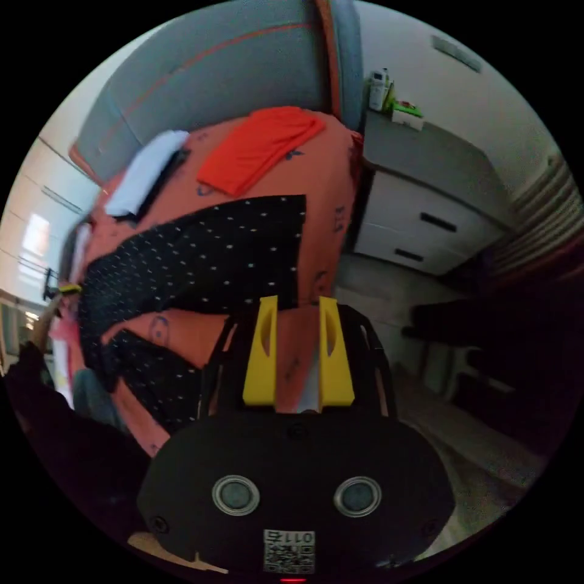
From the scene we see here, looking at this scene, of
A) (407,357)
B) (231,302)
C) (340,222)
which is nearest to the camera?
(231,302)

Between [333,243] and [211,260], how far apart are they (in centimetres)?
25.6

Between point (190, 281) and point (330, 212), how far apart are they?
299 millimetres

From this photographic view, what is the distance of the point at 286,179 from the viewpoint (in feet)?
0.930

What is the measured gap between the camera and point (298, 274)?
282 millimetres

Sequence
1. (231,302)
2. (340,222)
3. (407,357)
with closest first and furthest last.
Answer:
1. (231,302)
2. (340,222)
3. (407,357)

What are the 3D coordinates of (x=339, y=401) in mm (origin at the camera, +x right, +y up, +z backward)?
(18, -40, -58)

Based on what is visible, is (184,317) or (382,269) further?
(382,269)

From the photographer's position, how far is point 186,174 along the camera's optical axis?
0.361m

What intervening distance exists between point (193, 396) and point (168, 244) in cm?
31.5

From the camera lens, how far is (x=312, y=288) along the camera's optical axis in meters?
0.330

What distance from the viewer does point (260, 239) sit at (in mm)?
263

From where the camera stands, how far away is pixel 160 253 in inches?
12.37

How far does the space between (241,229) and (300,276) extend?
5.09 inches

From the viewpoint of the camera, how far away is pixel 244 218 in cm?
27.2

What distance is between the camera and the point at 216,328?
0.851 ft

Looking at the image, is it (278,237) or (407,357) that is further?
(407,357)

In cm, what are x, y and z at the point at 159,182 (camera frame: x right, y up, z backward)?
(-40.8, 35.3, -35.1)

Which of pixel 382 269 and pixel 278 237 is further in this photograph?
pixel 382 269

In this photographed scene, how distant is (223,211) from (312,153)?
0.226 meters

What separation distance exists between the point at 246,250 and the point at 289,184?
0.513ft

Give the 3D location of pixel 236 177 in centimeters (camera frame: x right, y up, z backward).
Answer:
(-11.4, 24.2, -28.3)

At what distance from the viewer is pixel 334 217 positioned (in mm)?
339
